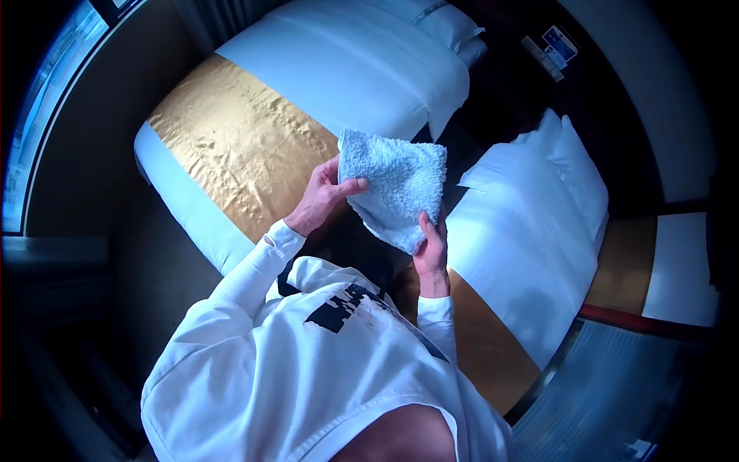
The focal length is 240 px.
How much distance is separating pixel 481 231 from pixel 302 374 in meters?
0.988

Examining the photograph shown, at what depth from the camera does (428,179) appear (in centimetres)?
33.2

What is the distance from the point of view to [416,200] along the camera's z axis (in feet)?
1.147

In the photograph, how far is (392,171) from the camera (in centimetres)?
33.1

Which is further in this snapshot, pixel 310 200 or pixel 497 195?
pixel 497 195

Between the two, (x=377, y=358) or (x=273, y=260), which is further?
(x=273, y=260)

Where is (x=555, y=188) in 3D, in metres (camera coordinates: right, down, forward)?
(1.110, -0.250, 1.022)

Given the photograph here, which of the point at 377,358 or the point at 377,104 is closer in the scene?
the point at 377,358

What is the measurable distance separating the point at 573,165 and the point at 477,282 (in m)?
1.073

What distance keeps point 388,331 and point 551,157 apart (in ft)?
4.604

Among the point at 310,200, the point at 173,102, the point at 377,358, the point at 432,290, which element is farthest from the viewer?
the point at 173,102

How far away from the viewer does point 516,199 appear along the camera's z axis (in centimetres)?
98.3

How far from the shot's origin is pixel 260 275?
12.88 inches

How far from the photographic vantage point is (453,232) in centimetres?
99.2

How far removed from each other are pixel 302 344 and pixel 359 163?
0.786 ft

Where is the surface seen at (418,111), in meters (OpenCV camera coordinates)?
(0.238, -0.521, 0.917)

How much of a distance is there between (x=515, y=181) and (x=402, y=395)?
47.06 inches

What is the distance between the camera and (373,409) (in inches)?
5.29

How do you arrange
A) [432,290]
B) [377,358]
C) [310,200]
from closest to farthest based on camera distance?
[377,358], [310,200], [432,290]

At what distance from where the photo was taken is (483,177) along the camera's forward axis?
1070 mm

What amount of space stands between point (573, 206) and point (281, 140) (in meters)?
1.630

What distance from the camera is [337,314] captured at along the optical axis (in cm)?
24.3

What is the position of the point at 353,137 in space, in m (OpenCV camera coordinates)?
(-0.016, -0.138, 0.331)
